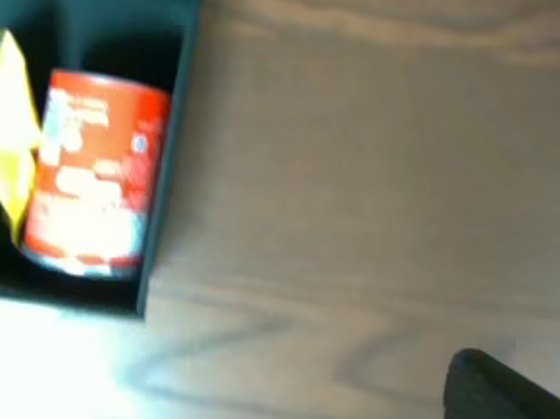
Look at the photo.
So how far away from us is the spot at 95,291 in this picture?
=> The depth is 33.1cm.
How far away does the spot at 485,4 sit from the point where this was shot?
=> Close to 40.6cm.
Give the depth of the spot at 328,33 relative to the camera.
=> Close to 39.1cm.
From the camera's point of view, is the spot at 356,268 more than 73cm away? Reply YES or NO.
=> NO.
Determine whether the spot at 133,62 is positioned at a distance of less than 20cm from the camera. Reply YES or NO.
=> NO.
